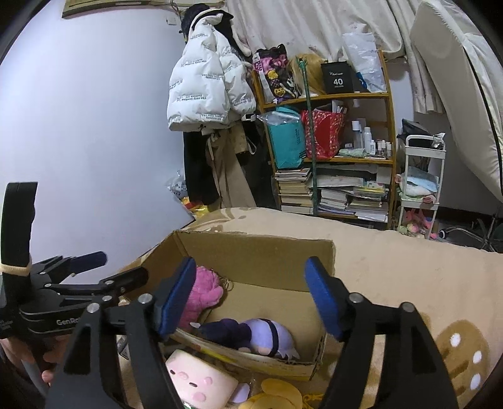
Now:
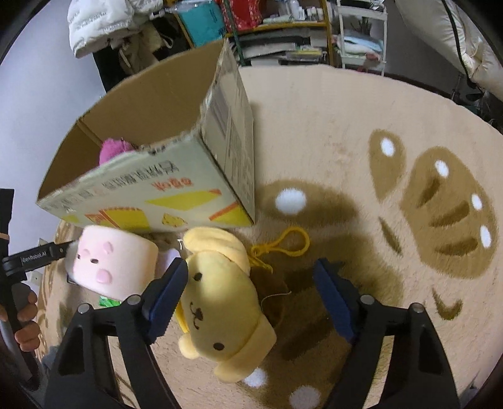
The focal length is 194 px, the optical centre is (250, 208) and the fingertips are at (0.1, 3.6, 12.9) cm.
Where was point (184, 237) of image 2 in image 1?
[263, 383]
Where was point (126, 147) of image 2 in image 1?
[216, 281]
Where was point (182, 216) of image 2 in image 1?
[264, 371]
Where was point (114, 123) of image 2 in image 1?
[210, 255]
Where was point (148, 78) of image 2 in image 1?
[257, 243]
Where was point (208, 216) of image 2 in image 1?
[283, 375]
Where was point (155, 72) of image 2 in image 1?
[265, 241]
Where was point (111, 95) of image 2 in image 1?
[215, 236]
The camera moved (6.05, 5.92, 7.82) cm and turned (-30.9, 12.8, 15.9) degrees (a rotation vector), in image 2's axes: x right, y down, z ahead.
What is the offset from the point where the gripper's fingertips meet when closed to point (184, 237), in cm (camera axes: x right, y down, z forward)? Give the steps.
In image 1: (263, 383)
Lens distortion: too large to triangulate
Depth ≈ 13.8 cm
Right of the camera ≈ -4.9 cm
Down from the camera ≈ 2.1 cm
Offset = (right, down, depth) − fingertips = (-4.9, 2.1, 13.8) − (0.1, 3.6, 12.9) = (-5.0, -1.5, 0.9) cm
Between the fingers? no
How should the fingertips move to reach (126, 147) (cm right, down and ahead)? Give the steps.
In image 1: (216, 281)
Lens distortion: too large to triangulate
Depth ≈ 21.8 cm
Right of the camera ≈ -17.0 cm
Down from the camera ≈ -8.4 cm
Offset = (right, down, depth) − fingertips = (-17.0, -8.4, 21.8) − (0.1, 3.6, 12.9) = (-17.1, -12.0, 8.9) cm
Between the fingers? no
